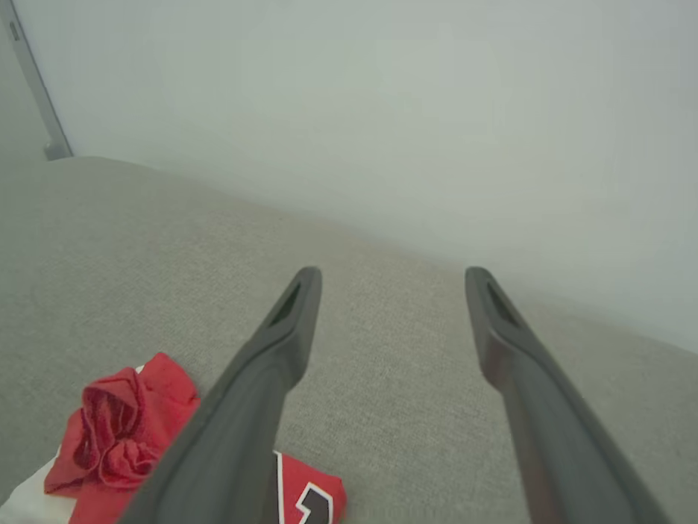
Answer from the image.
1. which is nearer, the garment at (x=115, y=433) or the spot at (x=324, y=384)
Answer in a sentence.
Checking the garment at (x=115, y=433) against the spot at (x=324, y=384), the one with less depth is the garment at (x=115, y=433).
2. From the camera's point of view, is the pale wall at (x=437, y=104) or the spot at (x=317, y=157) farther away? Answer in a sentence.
Of the spot at (x=317, y=157) and the pale wall at (x=437, y=104), the one farther from the camera is the spot at (x=317, y=157).
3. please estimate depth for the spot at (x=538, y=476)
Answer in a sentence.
The camera sees the spot at (x=538, y=476) at a depth of 60 millimetres.
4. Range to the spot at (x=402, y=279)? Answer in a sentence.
The spot at (x=402, y=279) has a depth from the camera of 431 millimetres.
